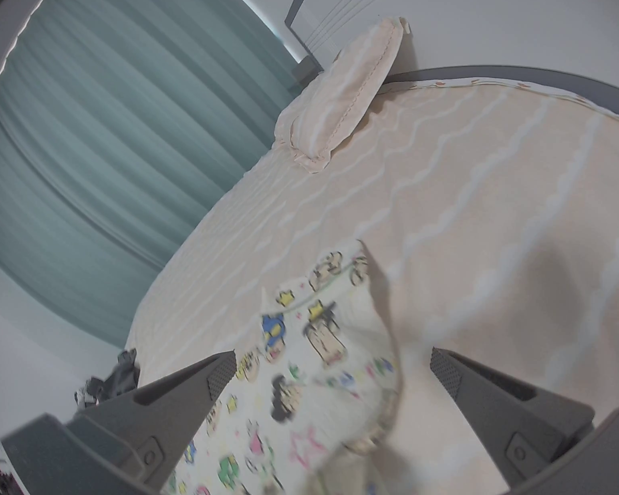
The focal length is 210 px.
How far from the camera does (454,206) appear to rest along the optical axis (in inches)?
6.77

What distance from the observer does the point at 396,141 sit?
0.301 meters

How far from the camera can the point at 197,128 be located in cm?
110.7

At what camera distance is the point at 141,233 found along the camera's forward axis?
1.335m

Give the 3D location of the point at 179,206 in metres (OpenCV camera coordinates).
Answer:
(-0.917, -0.289, 1.330)

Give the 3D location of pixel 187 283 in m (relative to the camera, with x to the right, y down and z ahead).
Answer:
(-0.398, 0.115, 0.622)

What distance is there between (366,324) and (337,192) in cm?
22.7

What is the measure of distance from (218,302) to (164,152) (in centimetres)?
126.2

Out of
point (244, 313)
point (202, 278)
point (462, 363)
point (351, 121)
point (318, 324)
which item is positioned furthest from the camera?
point (202, 278)

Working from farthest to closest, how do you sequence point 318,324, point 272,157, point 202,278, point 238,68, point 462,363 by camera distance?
point 238,68 > point 272,157 > point 202,278 > point 318,324 > point 462,363

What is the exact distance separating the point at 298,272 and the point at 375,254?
10.8 centimetres

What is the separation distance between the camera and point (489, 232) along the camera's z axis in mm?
136

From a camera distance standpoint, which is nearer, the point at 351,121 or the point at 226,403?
the point at 226,403

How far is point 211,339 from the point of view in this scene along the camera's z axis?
329mm

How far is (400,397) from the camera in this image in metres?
0.118

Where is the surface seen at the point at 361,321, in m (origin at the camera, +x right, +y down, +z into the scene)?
(0.042, 0.061, 0.160)

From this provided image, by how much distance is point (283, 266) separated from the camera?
30.6cm

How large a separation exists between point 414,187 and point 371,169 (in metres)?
0.101

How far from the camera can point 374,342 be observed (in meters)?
0.148

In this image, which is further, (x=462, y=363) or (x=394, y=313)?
(x=394, y=313)

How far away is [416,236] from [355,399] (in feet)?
0.495

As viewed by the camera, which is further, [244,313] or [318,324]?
[244,313]

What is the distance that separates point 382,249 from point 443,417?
0.156 m
